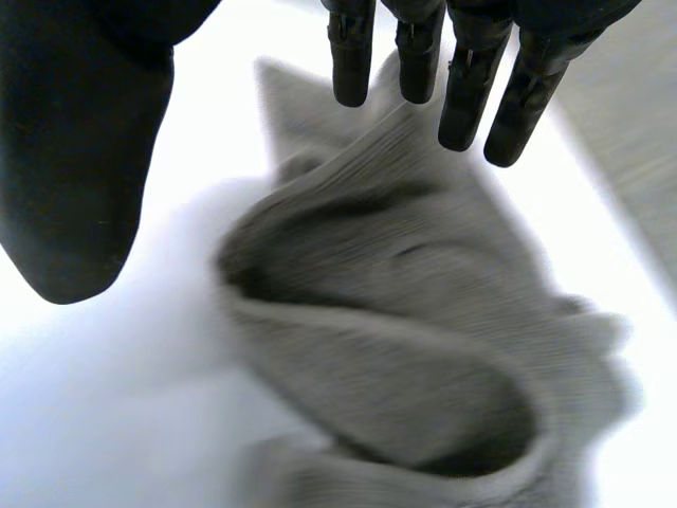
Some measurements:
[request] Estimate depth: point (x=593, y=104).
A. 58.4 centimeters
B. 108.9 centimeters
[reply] A
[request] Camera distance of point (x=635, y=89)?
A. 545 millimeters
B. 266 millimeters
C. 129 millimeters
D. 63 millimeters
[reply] A
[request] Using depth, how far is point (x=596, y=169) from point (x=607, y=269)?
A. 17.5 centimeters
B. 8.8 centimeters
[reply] A
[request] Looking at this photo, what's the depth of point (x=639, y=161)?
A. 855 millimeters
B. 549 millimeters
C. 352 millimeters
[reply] B
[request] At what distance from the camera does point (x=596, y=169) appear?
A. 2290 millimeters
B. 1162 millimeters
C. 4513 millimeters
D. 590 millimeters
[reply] D
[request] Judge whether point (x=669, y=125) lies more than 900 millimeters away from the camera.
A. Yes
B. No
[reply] B
